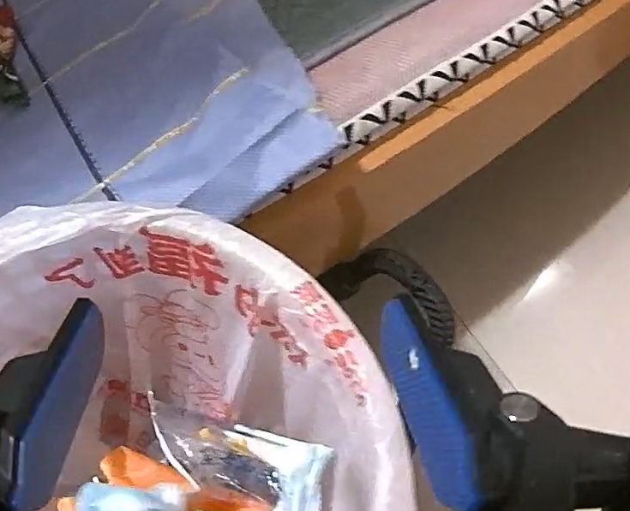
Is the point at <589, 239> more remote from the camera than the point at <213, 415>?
yes
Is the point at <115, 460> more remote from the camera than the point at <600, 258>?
no
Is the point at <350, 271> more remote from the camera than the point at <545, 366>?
no
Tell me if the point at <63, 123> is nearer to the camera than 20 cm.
no
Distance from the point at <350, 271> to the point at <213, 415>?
about 17.0 cm
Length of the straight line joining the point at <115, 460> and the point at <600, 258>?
about 62.6 cm
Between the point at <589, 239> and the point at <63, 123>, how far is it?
about 65.2 cm
